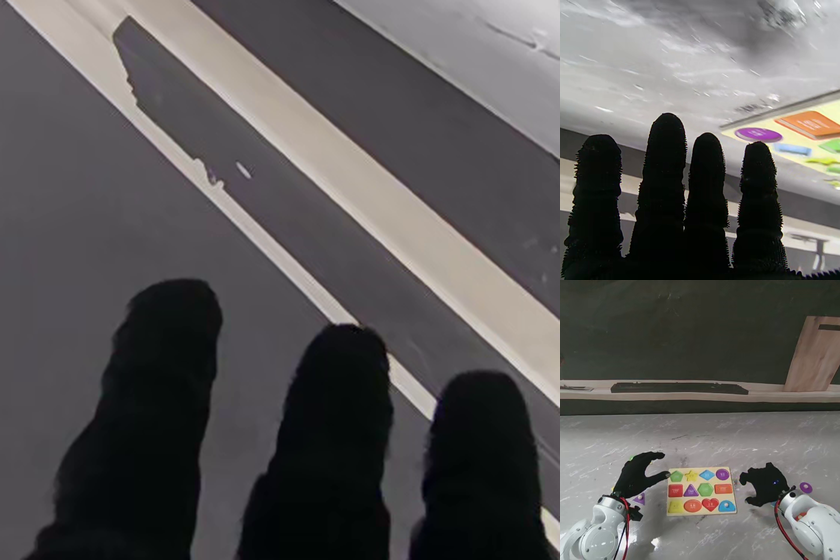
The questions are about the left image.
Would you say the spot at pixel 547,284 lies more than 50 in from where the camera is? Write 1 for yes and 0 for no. 0
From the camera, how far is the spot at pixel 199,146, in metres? 0.528 m.
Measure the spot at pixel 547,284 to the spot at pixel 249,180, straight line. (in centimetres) 18.5 cm.
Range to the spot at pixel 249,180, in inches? 20.5 in.
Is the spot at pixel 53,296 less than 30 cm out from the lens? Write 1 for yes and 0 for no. 0
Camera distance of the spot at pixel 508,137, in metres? 0.444 m.
